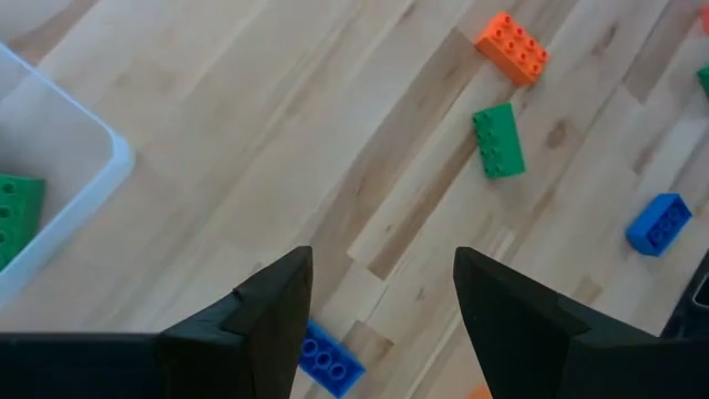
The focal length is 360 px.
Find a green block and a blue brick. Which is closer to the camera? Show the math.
Green block: pixel (493, 121), depth ≈ 31.2 cm
Blue brick: pixel (654, 231), depth ≈ 36.7 cm
Comparison: 31.2 < 36.7
Closer: green block
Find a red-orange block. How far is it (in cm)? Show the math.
Pixel: (511, 48)
Edges: (488, 27), (540, 74)
Size in pixels = sqrt((540 - 488)^2 + (74 - 27)^2) = 70 px
Real size ≈ 6.6 cm
Depth = focal length * real size / size in pixels = 360 * 6.6 / 70 = 33.9 cm
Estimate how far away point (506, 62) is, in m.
0.329
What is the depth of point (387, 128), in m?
0.315
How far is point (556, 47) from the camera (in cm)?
35.6
